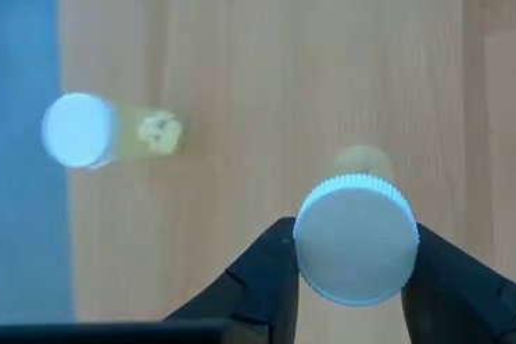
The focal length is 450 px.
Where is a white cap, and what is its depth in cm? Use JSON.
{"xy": [357, 237], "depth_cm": 8.8}
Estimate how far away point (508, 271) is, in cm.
33.1
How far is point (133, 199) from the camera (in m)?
0.226
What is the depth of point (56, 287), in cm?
125.6
